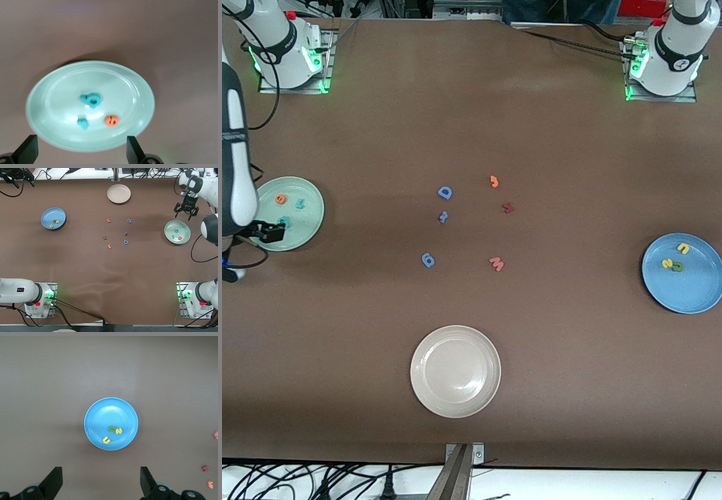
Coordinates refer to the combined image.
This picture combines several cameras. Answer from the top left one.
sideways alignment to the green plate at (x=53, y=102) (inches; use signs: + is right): -2.2
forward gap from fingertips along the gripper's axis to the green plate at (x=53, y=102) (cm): 9.1
